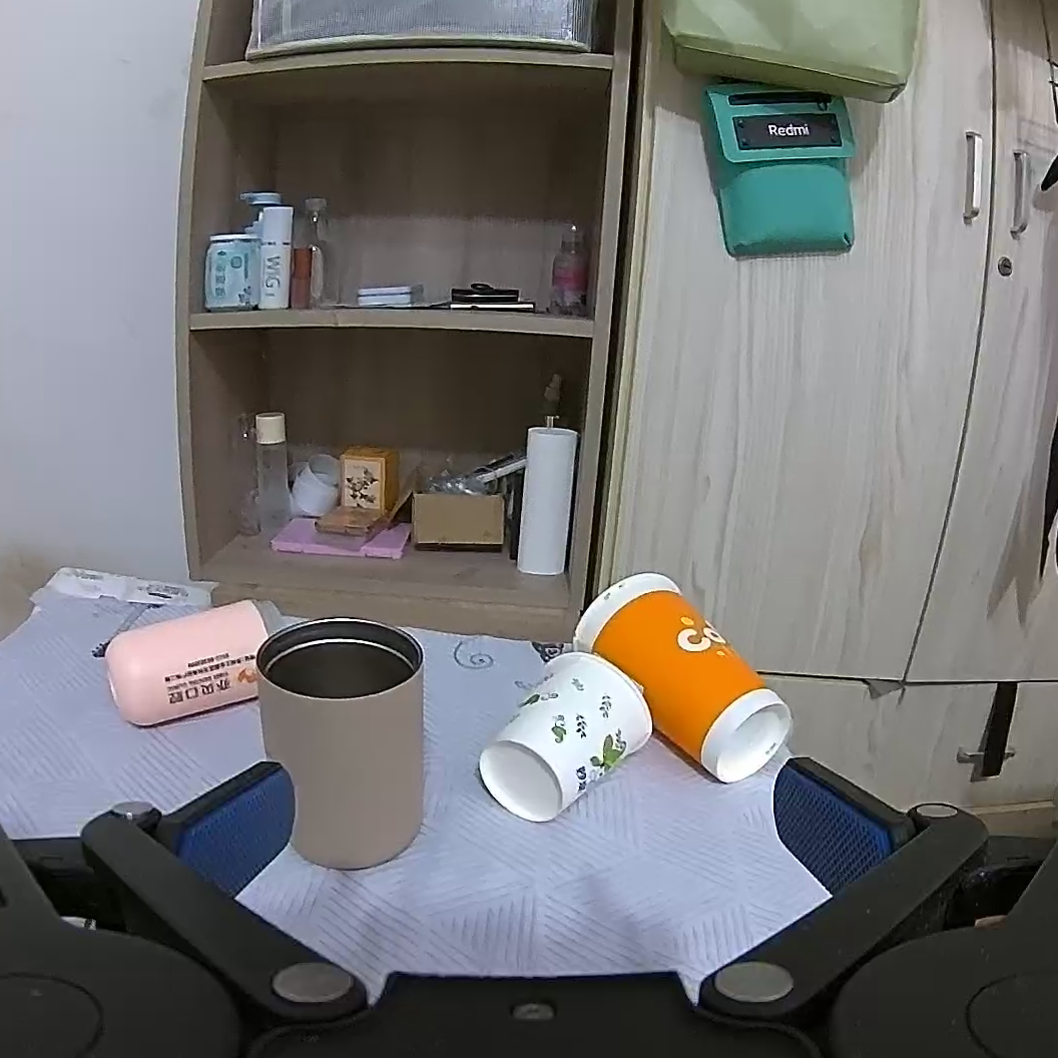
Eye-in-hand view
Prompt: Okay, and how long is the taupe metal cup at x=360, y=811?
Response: ~120 millimeters

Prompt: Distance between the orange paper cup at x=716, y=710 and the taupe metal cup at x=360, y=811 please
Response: ~207 millimeters

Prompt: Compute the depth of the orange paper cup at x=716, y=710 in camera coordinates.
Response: ~412 millimeters

